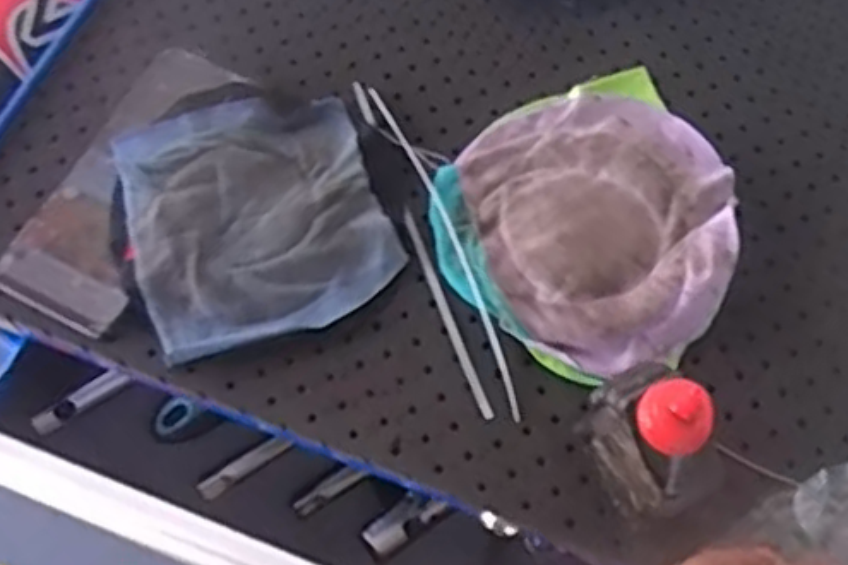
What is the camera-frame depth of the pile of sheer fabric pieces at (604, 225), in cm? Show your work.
Opposite edges: (556, 96), (673, 368)
Actual size across the view ≈ 15.6 cm
Apparent size = sqrt((673 - 556)^2 + (368 - 96)^2) = 296 px
Focal length ≈ 990 px
Depth = focal length * actual size / apparent size = 990 * 15.6 / 296 = 52.2 cm
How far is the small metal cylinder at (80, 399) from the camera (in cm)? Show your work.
Opposite edges: (34, 430), (124, 374)
Actual size across the view ≈ 6.2 cm
Apparent size = sqrt((124 - 34)^2 + (430 - 374)^2) = 106 px
Depth = focal length * actual size / apparent size = 990 * 6.2 / 106 = 57.9 cm
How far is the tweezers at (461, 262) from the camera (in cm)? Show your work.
Opposite edges: (355, 81), (521, 418)
Actual size across the view ≈ 20.1 cm
Apparent size = sqrt((521 - 355)^2 + (418 - 81)^2) = 376 px
Depth = focal length * actual size / apparent size = 990 * 20.1 / 376 = 52.9 cm
